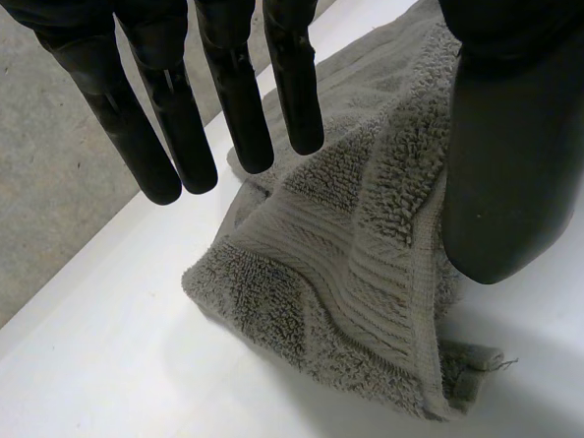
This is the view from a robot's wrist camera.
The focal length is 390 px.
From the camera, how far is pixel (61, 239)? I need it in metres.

0.649

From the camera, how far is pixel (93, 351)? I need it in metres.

0.346

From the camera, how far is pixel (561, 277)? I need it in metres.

0.150

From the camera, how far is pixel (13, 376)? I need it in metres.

0.434

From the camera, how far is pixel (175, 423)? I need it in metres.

0.219

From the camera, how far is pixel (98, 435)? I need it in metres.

0.256

